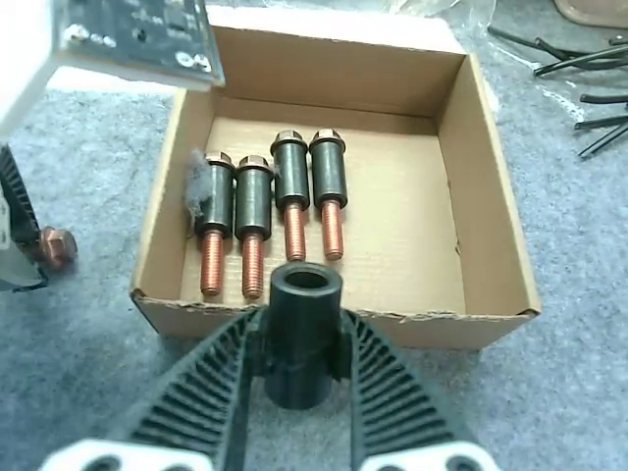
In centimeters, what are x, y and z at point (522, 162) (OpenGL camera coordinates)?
(12.3, 4.6, -27.6)

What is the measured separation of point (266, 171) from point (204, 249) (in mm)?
51

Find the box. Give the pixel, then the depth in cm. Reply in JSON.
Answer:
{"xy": [491, 196], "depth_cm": 20.5}

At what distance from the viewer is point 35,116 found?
0.24 metres

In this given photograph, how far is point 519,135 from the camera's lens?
0.944 ft

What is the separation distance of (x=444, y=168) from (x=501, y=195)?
2.74 inches

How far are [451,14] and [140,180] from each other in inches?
10.18

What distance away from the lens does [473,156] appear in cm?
22.6

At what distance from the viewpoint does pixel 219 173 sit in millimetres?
217

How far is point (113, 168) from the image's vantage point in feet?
0.77

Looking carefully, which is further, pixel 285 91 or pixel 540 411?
pixel 285 91

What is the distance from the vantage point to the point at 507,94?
306 millimetres

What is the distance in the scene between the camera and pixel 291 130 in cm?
23.7

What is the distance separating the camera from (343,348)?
10.9 cm

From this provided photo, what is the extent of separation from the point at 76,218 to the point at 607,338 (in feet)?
0.89

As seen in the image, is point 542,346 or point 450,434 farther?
point 542,346

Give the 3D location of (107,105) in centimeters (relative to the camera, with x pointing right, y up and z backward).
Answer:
(-12.5, 7.5, -25.6)

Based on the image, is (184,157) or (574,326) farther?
(574,326)
